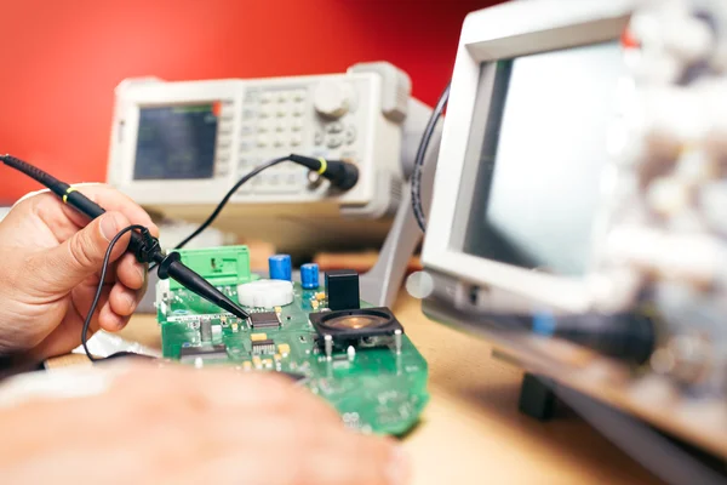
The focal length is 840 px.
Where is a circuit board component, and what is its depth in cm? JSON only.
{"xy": [302, 346], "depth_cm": 41.3}
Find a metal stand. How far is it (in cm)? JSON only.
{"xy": [401, 239], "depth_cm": 56.2}
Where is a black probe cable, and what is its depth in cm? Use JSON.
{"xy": [314, 164], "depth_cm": 56.2}
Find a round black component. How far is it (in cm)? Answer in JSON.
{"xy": [355, 323], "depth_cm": 41.2}
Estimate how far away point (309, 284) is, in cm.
51.1
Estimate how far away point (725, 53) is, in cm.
29.8
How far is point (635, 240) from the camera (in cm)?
31.0
